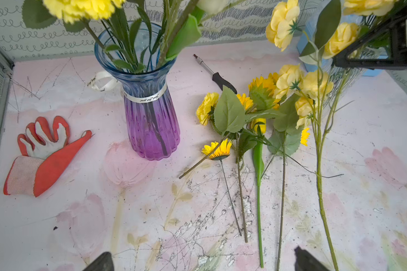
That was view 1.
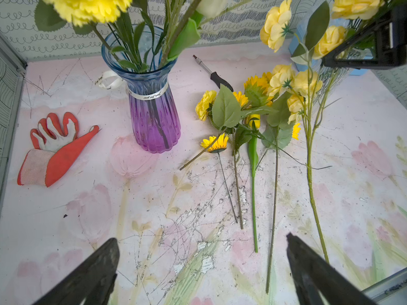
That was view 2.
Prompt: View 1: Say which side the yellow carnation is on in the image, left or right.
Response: left

